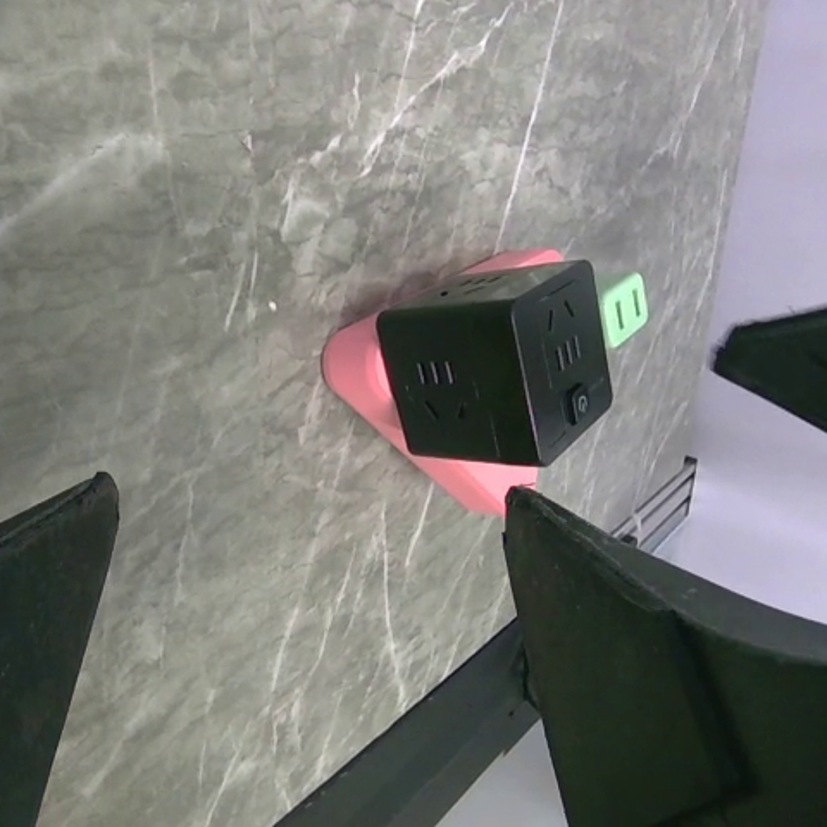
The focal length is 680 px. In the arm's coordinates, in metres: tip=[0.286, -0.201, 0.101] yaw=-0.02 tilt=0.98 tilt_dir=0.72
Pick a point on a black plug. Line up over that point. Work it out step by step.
Black plug: pixel (497, 366)
Spot straight below the gripper: (99, 417)
Offset right in the image ≈ 0.097 m
Offset up in the image ≈ 0.014 m
Image right, in the arm's axes = (cos(yaw), sin(yaw)) = (cos(-0.02), sin(-0.02)) = (1.000, -0.020)
Image up, in the arm's axes = (-sin(yaw), cos(yaw)) = (0.020, 1.000)
Move = offset right × image right + offset up × image up = 0.097 × (1.000, -0.020) + 0.014 × (0.020, 1.000) = (0.097, 0.012) m
Target = tip + move = (0.286, -0.201) + (0.097, 0.012) = (0.383, -0.189) m
Length of the move = √(0.097² + 0.012²) = 0.098 m
Lined up already (within 0.02 m)? 0.098 ≥ 0.02, so no
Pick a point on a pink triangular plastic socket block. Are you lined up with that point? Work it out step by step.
Pink triangular plastic socket block: pixel (355, 374)
Spot straight below the gripper: (99, 417)
Offset right in the image ≈ 0.097 m
Offset up in the image ≈ 0.002 m
Image right, in the arm's axes = (cos(yaw), sin(yaw)) = (cos(-0.02), sin(-0.02)) = (1.000, -0.020)
Image up, in the arm's axes = (-sin(yaw), cos(yaw)) = (0.020, 1.000)
Move = offset right × image right + offset up × image up = 0.097 × (1.000, -0.020) + 0.002 × (0.020, 1.000) = (0.097, 0.000) m
Target = tip + move = (0.286, -0.201) + (0.097, 0.000) = (0.383, -0.201) m
Length of the move = √(0.097² + 0.000²) = 0.097 m
Lined up (within 0.02 m)? 0.097 ≥ 0.02, so no
